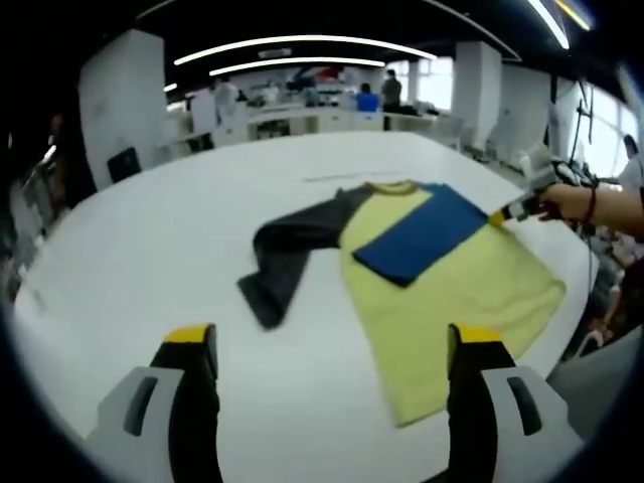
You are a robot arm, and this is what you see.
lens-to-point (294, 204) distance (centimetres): 41.7
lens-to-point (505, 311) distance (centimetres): 19.8
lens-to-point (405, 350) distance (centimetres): 18.3
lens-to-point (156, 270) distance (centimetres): 26.9
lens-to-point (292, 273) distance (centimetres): 27.4
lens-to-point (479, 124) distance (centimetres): 286.7
